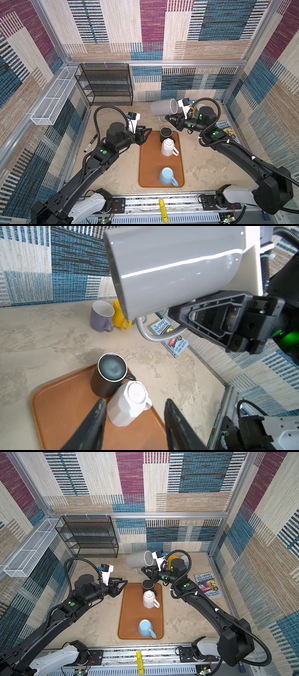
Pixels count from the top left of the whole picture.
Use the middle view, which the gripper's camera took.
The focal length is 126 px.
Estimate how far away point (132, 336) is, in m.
0.587
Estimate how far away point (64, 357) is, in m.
0.392
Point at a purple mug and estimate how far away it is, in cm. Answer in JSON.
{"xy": [101, 317], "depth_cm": 46.3}
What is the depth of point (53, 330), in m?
0.435
